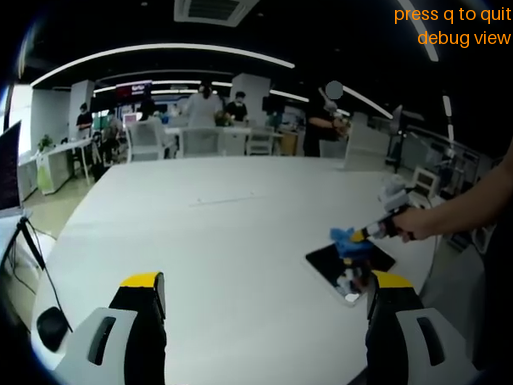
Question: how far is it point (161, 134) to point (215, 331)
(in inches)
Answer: 83.5

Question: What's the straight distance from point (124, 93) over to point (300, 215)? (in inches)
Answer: 115.9

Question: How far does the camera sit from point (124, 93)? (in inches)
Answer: 72.6

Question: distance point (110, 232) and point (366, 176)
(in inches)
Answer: 58.1

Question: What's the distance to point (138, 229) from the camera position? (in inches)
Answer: 15.4

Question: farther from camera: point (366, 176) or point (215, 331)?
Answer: point (366, 176)

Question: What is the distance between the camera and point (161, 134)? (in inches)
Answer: 71.6

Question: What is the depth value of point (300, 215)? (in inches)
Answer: 22.2

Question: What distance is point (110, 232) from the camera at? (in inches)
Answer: 13.8

